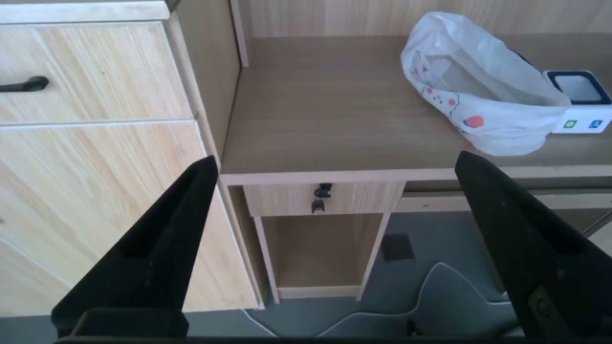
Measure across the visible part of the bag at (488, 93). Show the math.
True size ≈ 32.9 cm
Edges: (412, 32), (544, 139)
Size in pixels = √((544 − 412)² + (139 − 32)²) = 170 px
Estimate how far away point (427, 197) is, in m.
0.606
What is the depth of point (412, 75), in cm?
59.2
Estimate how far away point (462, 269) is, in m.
1.139
